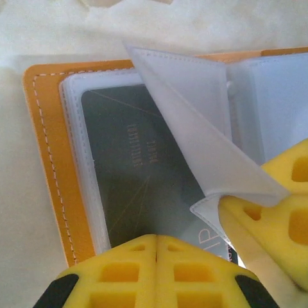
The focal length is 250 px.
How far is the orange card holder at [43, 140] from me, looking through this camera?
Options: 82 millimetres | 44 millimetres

82 millimetres

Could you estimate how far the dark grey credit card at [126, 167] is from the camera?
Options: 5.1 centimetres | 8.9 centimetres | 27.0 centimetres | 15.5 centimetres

8.9 centimetres

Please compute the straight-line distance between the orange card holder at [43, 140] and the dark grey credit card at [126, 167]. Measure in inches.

1.1 inches

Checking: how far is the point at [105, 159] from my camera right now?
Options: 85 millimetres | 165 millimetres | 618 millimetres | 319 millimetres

85 millimetres

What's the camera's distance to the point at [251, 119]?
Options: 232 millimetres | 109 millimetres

109 millimetres

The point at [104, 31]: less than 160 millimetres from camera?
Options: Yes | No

Yes

